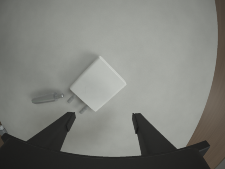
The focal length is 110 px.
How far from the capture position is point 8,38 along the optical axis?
97 mm

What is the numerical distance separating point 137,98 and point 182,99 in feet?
0.218

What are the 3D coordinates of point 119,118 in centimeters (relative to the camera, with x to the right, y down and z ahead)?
(0.9, 4.3, 13.3)

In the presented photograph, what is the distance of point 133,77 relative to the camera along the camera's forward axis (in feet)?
0.384

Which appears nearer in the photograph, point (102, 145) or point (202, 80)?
point (202, 80)

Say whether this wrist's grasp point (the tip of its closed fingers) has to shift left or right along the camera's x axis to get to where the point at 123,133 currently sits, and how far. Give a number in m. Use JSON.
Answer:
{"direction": "right", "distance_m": 0.024}

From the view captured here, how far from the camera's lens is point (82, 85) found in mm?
104

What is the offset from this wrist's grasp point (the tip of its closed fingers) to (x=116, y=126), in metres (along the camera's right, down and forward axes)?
(0.013, 0.028, 0.047)

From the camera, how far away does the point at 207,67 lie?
0.369 ft

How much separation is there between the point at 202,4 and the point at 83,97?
0.202 meters

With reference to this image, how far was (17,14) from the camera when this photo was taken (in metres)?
0.088

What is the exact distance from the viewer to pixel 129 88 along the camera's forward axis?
12.1 cm

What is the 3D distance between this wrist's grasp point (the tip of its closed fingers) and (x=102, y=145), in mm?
90

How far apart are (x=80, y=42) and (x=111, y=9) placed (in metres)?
0.048

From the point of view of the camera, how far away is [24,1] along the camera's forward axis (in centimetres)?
8.3

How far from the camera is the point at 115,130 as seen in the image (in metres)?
0.139

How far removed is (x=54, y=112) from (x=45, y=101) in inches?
0.98

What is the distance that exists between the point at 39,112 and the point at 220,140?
1.440 ft

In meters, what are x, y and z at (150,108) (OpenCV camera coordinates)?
(0.048, 0.030, 0.129)

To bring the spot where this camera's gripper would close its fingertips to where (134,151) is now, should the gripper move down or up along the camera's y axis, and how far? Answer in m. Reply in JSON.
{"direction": "down", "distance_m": 0.085}

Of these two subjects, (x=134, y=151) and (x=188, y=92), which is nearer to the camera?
(x=188, y=92)

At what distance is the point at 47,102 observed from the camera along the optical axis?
0.116 m

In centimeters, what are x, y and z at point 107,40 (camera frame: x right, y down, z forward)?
(-0.5, -4.5, 10.5)

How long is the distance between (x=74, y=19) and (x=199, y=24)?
6.13 inches
